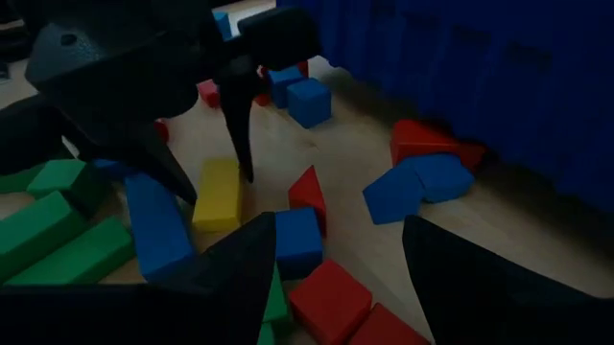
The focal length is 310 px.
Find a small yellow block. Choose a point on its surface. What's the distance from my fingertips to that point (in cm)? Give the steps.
Where the fingertips would meet: at (340, 227), depth ≈ 10.9 cm
Small yellow block: at (216, 217), depth ≈ 20.2 cm
Ahead = object depth - fingertip depth = 20.2 - 10.9 = 9.3 cm
Right of the fingertips ≈ -7.1 cm
Down from the fingertips ≈ 0.9 cm
Straight-line distance = sqrt(ahead^2 + right^2 + down^2) = sqrt(9.3^2 + (-7.1)^2 + 0.9^2) = 11.7 cm
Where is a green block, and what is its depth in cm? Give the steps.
Location: (48, 223)
Opposite edges: (18, 211), (44, 255)
Span in pixels = sqrt((44 - 18)^2 + (255 - 211)^2) = 51 px
Physical span ≈ 3.1 cm
Distance from the camera = focal length * physical span / span in pixels = 310 * 3.1 / 51 = 18.8 cm
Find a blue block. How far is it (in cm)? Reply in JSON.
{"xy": [163, 244], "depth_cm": 18.9}
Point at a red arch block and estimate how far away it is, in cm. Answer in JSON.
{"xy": [305, 195], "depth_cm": 19.2}
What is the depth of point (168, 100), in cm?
12.7
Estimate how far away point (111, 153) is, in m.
0.176
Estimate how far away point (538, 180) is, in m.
0.230
